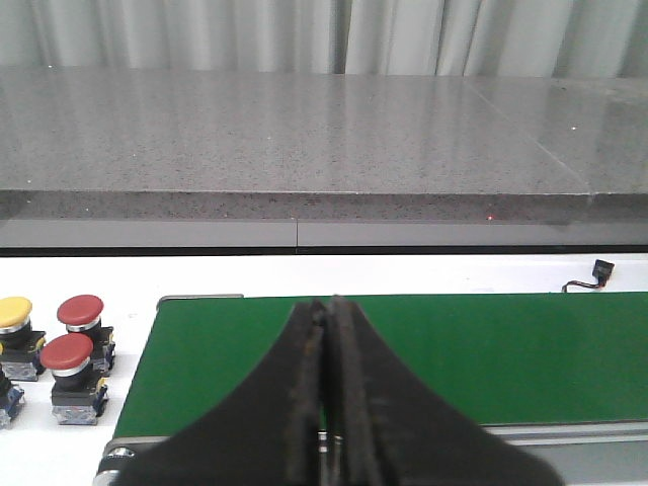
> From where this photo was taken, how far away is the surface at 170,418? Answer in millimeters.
351
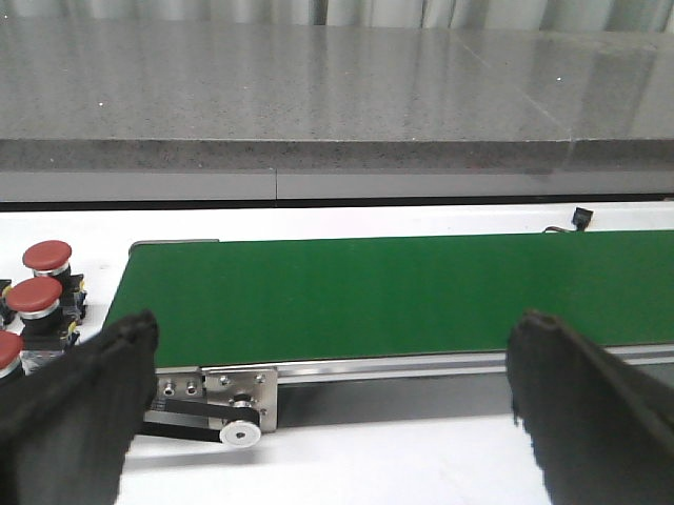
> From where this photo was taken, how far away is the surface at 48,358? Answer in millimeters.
423
